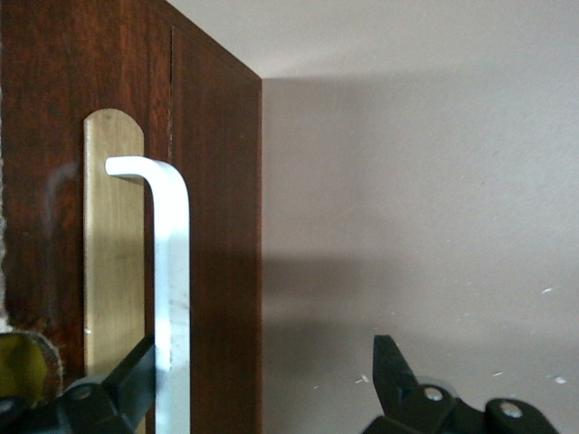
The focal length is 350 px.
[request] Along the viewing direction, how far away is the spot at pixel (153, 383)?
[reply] about 136 millimeters
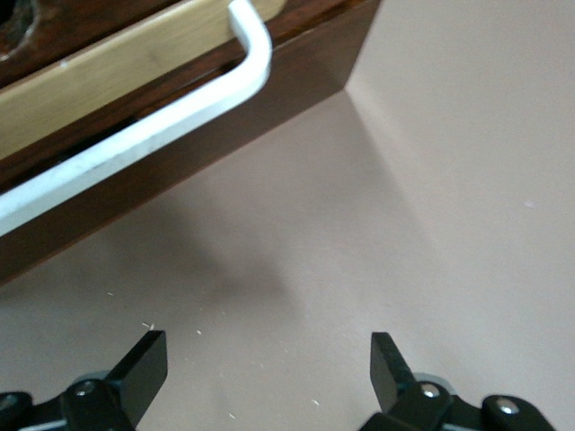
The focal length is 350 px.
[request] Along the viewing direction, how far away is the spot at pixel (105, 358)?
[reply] about 251 millimeters
